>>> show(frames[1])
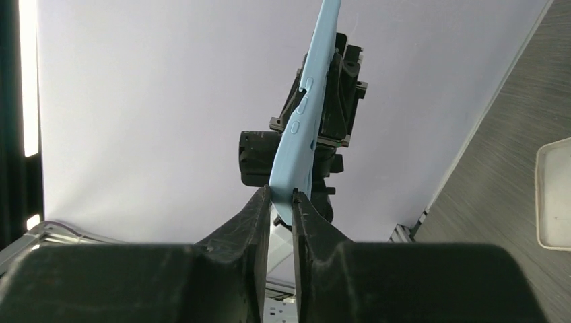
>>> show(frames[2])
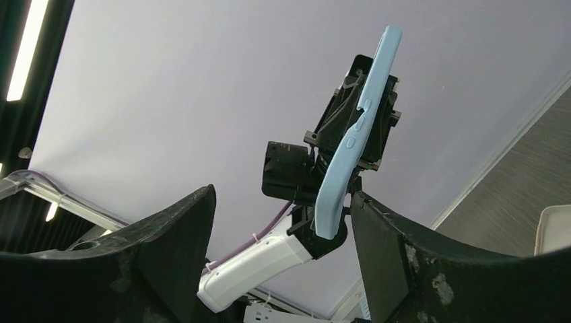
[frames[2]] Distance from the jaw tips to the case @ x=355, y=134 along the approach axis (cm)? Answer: 4.5
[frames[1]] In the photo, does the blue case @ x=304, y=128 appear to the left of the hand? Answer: no
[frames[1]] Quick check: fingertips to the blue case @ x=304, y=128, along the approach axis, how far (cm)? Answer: 3.3
